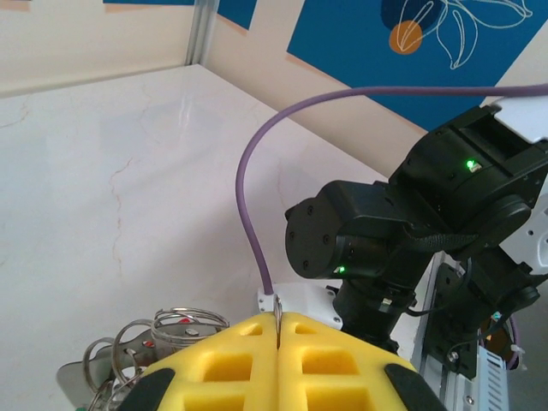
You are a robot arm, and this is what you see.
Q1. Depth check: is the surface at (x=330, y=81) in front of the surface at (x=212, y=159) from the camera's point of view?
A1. No

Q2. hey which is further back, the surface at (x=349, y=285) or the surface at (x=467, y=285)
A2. Of the surface at (x=349, y=285) and the surface at (x=467, y=285), the camera is farther from the surface at (x=467, y=285).

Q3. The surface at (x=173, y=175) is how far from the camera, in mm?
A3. The surface at (x=173, y=175) has a depth from the camera of 526 mm.

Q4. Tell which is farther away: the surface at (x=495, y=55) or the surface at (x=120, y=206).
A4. Between the surface at (x=495, y=55) and the surface at (x=120, y=206), the greater distance from the camera belongs to the surface at (x=495, y=55).

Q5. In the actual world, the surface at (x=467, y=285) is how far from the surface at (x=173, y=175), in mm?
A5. The direct distance between the surface at (x=467, y=285) and the surface at (x=173, y=175) works out to 457 mm.

